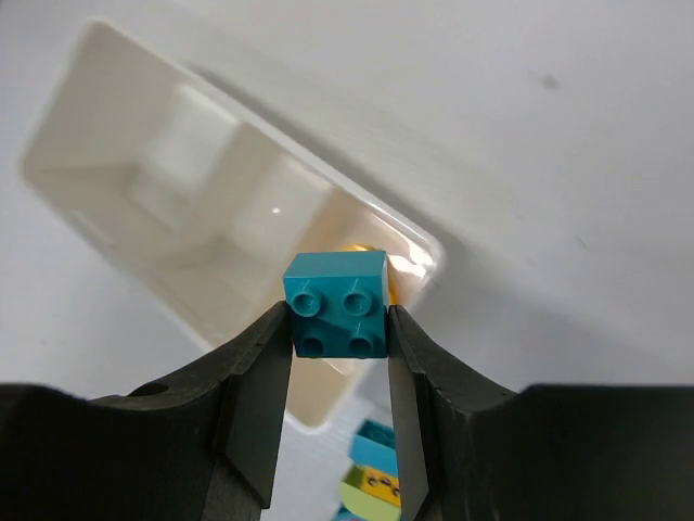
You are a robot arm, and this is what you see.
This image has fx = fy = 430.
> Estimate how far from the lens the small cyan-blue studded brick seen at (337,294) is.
13.2 cm.
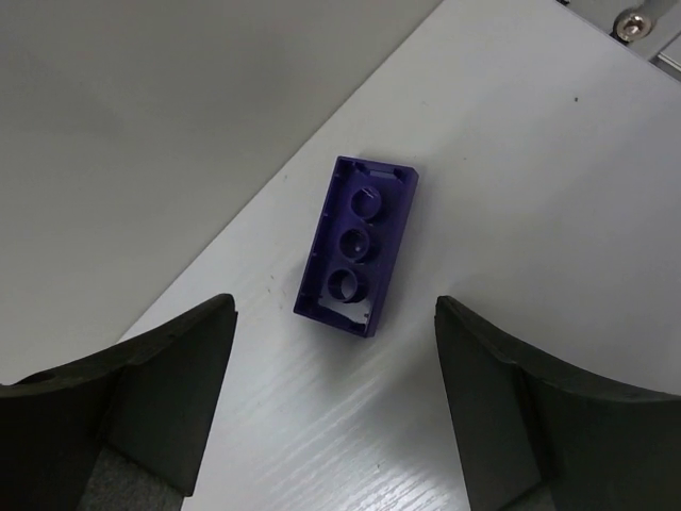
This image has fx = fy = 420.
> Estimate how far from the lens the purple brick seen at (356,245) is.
16.0 cm.
